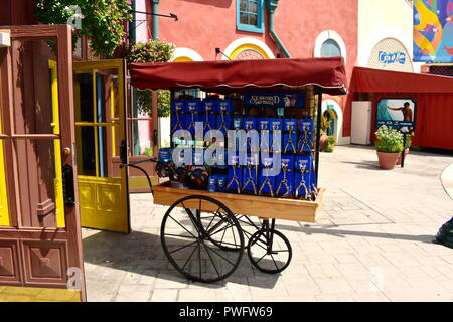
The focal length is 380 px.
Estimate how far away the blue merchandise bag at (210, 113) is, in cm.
438.3
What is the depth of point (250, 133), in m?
4.145
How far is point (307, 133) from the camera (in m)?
4.043
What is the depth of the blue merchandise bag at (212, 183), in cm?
427.7
